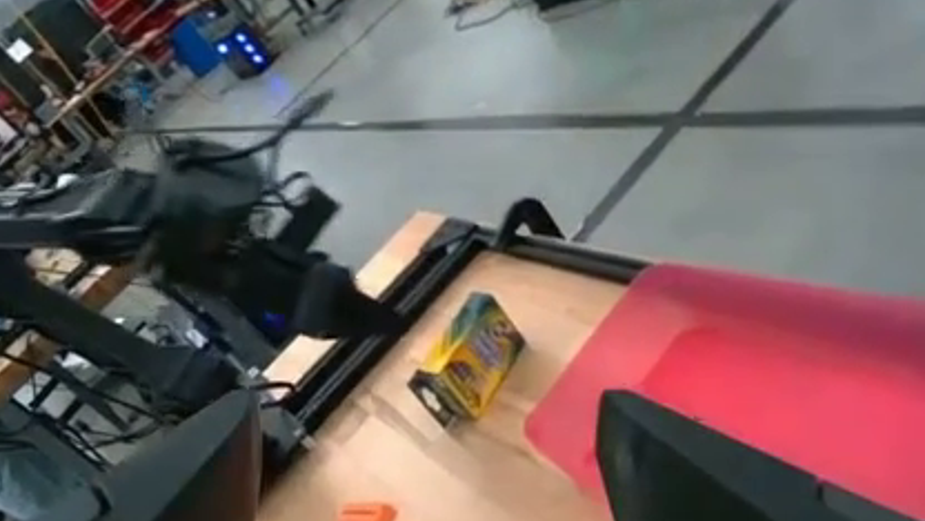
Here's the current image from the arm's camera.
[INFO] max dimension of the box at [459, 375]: 11.8 cm.
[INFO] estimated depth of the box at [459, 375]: 66.0 cm.
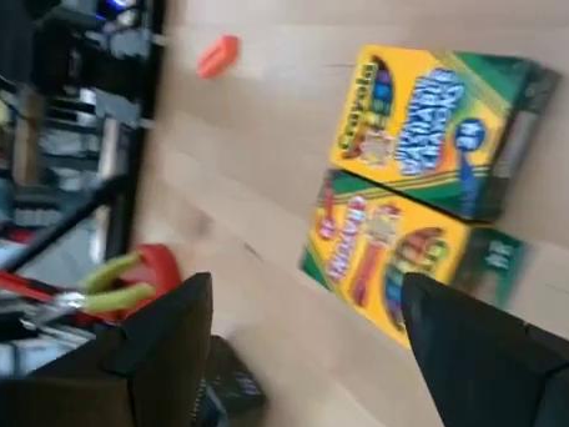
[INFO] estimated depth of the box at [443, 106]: 19.5 cm.
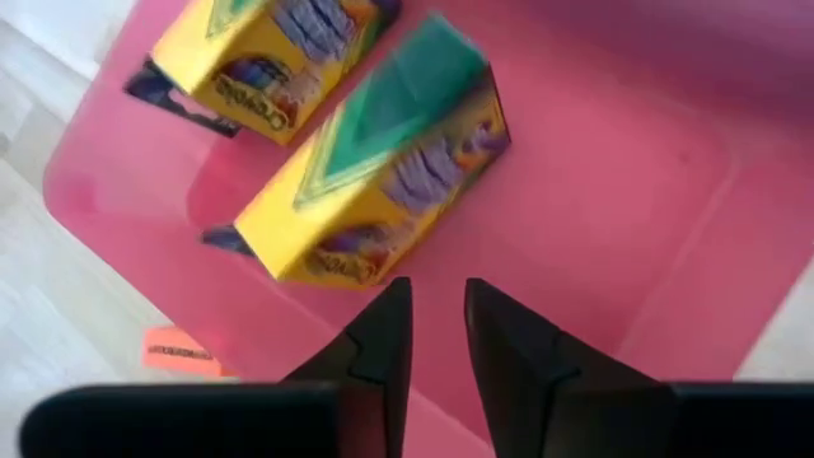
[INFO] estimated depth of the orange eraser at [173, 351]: 22.5 cm.
